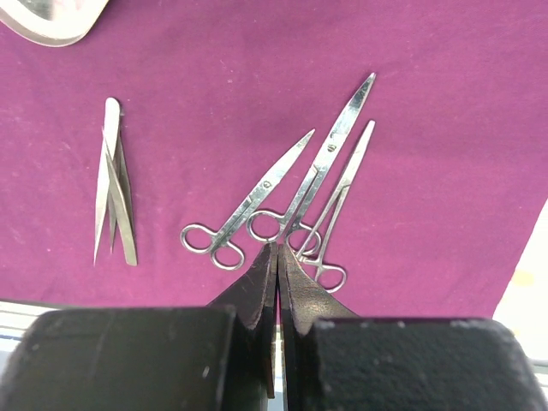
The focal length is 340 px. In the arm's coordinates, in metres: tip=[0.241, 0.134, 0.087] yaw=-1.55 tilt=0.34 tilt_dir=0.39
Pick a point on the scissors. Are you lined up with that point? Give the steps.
Scissors: at (219, 237)
Where the gripper would land: (294, 173)
Offset right in the image ≈ -0.055 m
Offset up in the image ≈ -0.058 m
Image right, in the arm's axes = (cos(yaw), sin(yaw)) = (cos(-1.55), sin(-1.55)) = (0.021, -1.000)
Image up, in the arm's axes = (-sin(yaw), cos(yaw)) = (1.000, 0.021)
Move = offset right · image right + offset up · image up = -0.055 · (0.021, -1.000) + (-0.058) · (1.000, 0.021) = (-0.059, 0.054) m
Target = tip + move = (0.241, 0.134) + (-0.059, 0.054) = (0.182, 0.188) m
Length of the move = √((-0.059)² + 0.054²) = 0.080 m
Lined up (within 0.02 m)? 0.080 ≥ 0.02, so no
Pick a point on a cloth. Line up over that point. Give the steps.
Cloth: at (219, 81)
Where the gripper would land: (294, 173)
Offset right in the image ≈ -0.043 m
Offset up in the image ≈ 0.056 m
Image right, in the arm's axes = (cos(yaw), sin(yaw)) = (cos(-1.55), sin(-1.55)) = (0.021, -1.000)
Image up, in the arm's axes = (-sin(yaw), cos(yaw)) = (1.000, 0.021)
Move = offset right · image right + offset up · image up = -0.043 · (0.021, -1.000) + 0.056 · (1.000, 0.021) = (0.055, 0.044) m
Target = tip + move = (0.241, 0.134) + (0.055, 0.044) = (0.296, 0.178) m
Length of the move = √(0.055² + 0.044²) = 0.070 m
Lined up before the move (within 0.02 m)? 0.070 ≥ 0.02, so no
